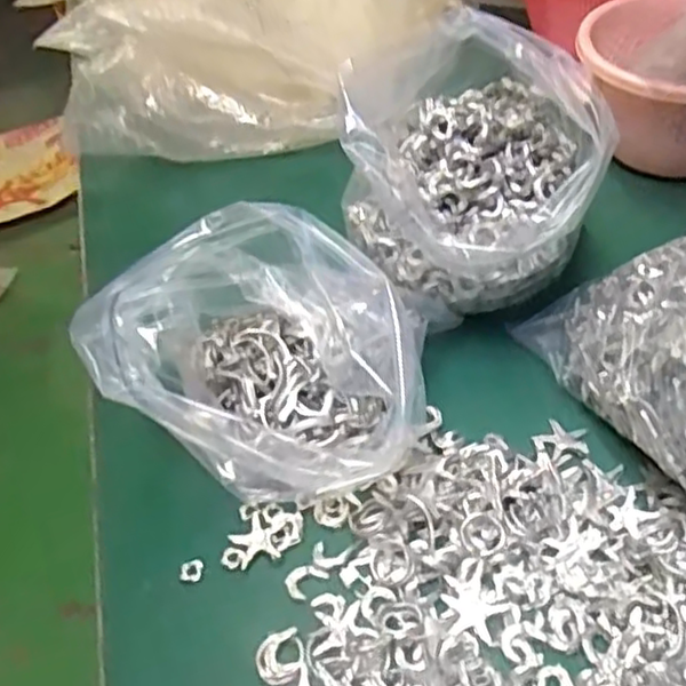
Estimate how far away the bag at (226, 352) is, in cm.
39.5
